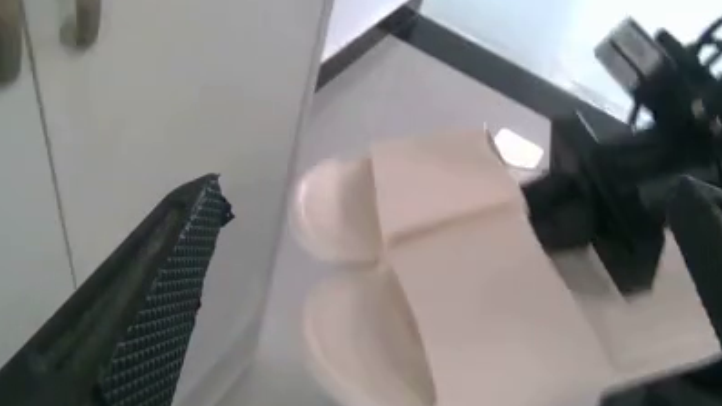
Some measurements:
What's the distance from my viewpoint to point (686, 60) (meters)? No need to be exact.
0.27
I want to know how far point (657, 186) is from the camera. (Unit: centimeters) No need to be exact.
28
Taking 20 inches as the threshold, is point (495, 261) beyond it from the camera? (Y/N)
N
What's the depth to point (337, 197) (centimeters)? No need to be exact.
33
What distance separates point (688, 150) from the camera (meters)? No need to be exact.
0.28
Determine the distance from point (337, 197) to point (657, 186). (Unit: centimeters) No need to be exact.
16
